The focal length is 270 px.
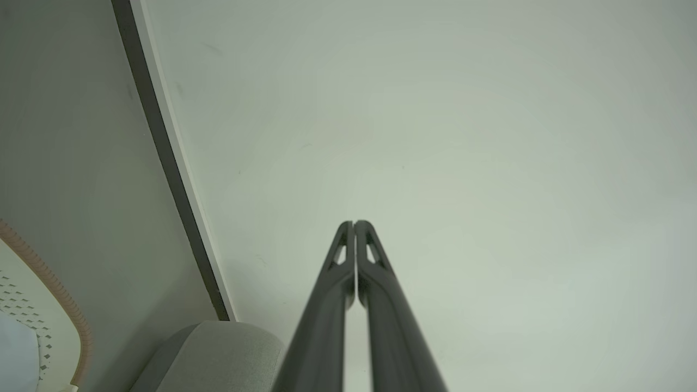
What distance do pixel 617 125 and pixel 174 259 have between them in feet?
3.78

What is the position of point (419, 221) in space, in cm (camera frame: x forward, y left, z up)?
(73.1, -18.8, -3.9)

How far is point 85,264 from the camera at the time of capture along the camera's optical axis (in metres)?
0.47

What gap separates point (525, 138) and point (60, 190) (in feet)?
3.04

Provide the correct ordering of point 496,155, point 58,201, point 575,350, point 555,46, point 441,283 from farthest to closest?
point 575,350, point 441,283, point 496,155, point 555,46, point 58,201

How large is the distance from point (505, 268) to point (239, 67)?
88.8cm

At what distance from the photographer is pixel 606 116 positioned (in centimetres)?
57.0

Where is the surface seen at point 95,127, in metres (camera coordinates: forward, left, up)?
(0.489, 0.493, 0.155)

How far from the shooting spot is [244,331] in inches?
25.57

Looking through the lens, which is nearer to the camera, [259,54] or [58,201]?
[58,201]

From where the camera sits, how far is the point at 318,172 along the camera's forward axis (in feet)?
2.20

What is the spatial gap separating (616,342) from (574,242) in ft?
1.95

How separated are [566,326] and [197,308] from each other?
126.0 centimetres

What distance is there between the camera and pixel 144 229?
62.0 cm

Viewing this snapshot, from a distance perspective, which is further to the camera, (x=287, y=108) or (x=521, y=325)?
(x=521, y=325)

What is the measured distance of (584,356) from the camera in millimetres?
999

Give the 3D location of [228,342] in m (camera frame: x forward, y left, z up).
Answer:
(0.616, 0.286, -0.318)

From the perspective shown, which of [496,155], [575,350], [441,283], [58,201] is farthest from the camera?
[575,350]

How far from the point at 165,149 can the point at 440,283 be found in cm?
86.1

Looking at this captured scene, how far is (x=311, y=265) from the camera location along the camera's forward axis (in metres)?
0.82

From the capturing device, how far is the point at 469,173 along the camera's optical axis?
0.66 metres

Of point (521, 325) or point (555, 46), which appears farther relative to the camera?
point (521, 325)

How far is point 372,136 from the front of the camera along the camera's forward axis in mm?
622
